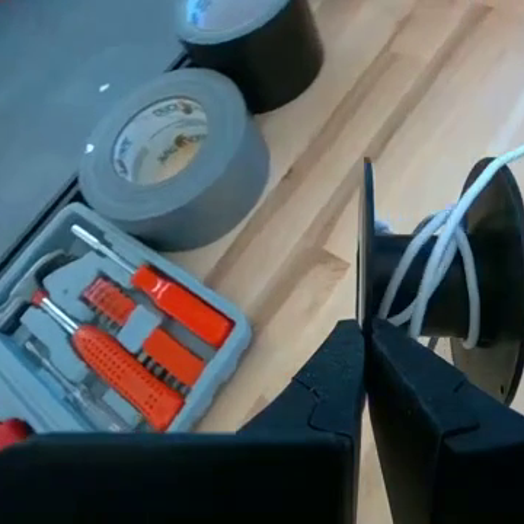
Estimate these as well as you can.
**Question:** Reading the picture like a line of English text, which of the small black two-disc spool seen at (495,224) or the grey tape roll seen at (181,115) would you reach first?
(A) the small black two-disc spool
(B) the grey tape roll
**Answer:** B

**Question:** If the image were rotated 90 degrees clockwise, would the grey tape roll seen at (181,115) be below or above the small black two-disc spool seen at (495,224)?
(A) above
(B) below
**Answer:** A

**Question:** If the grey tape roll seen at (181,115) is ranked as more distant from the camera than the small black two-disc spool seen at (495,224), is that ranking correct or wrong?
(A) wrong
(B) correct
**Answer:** B

